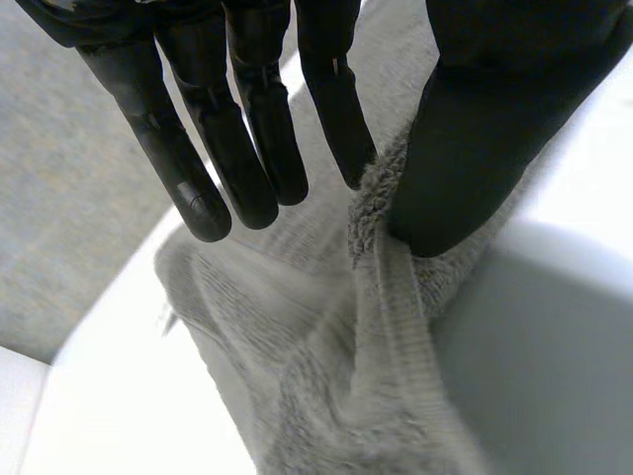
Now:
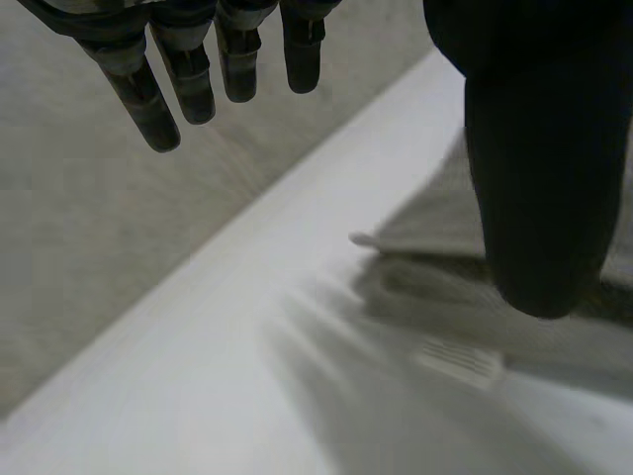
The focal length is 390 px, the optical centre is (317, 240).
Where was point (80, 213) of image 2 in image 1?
[85, 137]
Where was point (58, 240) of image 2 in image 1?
[71, 168]
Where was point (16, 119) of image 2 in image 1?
out of view
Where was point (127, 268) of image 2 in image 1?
[143, 187]
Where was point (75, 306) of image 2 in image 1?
[103, 230]
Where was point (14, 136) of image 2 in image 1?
out of view
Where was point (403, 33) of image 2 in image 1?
out of view
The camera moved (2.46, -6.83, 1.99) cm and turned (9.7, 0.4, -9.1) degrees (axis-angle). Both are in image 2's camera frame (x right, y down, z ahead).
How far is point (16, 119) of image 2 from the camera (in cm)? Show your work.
In image 1: out of view, so can't triangulate
Depth ≈ 52.7 cm
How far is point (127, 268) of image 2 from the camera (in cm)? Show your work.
In image 1: (143, 187)
Lens distortion: small
With the camera's turn undone = (143, 187) rotated by (-9.7, -0.4, 9.1) degrees = (148, 226)
Disparity in y = 226 - 268 = -42 px
Pixels from centre = 226 - 240 = -14 px
Depth = (focal length * move down - pixels from centre * move ahead) / disparity = (390 * (-6.83) - (-14) * 1.99) / (-42) = (-2663.7 - (-27.86)) / (-42) = -2635.84 / (-42) = 62.8 cm
